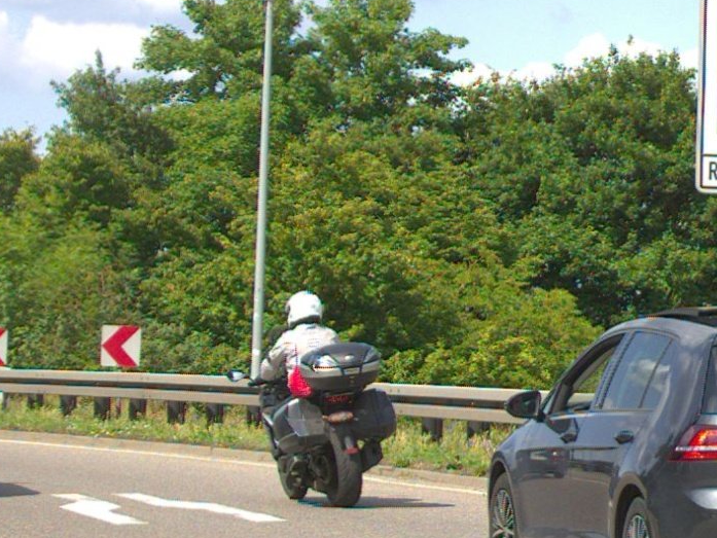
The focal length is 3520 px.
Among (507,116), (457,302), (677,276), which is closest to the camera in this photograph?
(457,302)

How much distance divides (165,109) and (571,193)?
27.7 feet

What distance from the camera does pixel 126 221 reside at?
6175cm

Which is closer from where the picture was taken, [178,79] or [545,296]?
[545,296]

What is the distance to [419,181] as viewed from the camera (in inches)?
2670

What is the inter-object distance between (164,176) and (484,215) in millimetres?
6505

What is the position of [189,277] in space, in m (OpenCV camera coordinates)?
(-3.32, 0.16, 69.68)

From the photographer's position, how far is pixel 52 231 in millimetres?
60837

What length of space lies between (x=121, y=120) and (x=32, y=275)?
12.3 metres

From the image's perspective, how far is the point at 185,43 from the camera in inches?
2994

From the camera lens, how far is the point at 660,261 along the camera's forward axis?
224ft

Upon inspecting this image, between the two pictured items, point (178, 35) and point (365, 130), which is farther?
point (178, 35)

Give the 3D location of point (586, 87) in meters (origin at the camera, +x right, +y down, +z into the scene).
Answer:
(4.71, -3.72, 72.95)

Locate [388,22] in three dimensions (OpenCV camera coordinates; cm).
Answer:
(63, -510, 7362)

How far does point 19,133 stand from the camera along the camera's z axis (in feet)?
233

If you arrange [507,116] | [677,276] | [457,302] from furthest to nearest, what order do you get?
[507,116] > [677,276] > [457,302]

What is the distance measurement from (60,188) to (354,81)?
665 centimetres

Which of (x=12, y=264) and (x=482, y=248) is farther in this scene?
(x=482, y=248)

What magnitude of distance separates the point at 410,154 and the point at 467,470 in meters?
37.2

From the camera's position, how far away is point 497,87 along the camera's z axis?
74856 millimetres

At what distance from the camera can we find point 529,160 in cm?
7169

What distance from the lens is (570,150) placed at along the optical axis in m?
71.0

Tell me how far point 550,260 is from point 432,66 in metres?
6.97
